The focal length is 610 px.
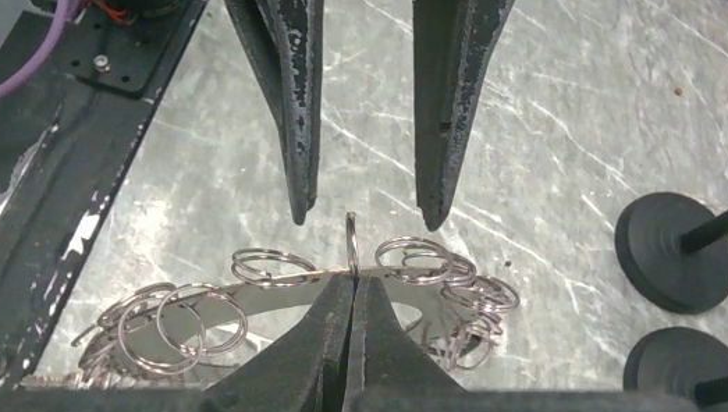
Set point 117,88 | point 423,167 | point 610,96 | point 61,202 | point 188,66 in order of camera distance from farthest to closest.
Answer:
point 610,96 > point 188,66 > point 117,88 > point 61,202 > point 423,167

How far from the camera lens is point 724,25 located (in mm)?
662

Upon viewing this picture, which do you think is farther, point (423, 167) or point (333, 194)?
point (333, 194)

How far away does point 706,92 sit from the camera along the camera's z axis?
61.3 cm

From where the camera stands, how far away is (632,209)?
520 mm

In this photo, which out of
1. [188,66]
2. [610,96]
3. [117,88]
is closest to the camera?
[117,88]

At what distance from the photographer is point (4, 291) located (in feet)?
1.332

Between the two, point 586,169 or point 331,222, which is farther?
point 586,169

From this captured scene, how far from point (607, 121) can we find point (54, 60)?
48.6 centimetres

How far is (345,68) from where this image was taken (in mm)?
540

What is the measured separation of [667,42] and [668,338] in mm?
334

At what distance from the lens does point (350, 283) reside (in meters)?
0.139

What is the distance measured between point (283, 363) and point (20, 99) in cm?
46.1

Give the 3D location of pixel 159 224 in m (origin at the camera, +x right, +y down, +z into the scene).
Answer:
(-0.150, 0.014, 0.448)

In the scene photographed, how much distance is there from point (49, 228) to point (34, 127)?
0.084 m

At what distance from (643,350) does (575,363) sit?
2.22 inches

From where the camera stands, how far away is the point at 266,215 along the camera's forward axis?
46.6 centimetres

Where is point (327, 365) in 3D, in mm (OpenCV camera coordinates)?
(-5, 24, 89)

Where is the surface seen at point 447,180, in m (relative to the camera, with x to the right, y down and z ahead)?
(0.020, -0.006, 0.145)

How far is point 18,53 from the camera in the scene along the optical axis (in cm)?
48.0

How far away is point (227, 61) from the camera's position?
0.520 metres

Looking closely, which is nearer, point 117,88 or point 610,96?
point 117,88

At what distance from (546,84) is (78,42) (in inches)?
16.26
